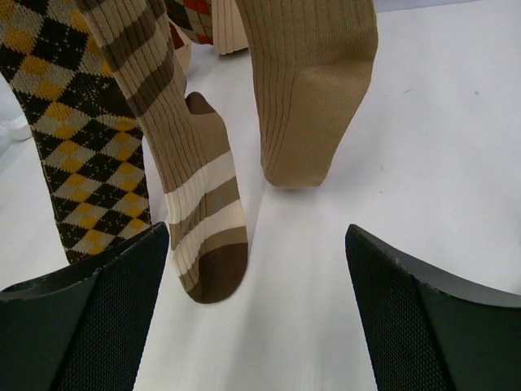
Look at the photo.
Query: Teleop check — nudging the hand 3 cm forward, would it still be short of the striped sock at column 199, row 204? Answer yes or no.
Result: yes
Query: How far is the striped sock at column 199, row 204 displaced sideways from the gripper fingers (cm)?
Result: 4.2 to the left
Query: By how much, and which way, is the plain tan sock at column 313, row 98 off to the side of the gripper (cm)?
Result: 3.4 to the right
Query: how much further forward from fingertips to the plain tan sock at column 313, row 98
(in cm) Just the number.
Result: 8.9
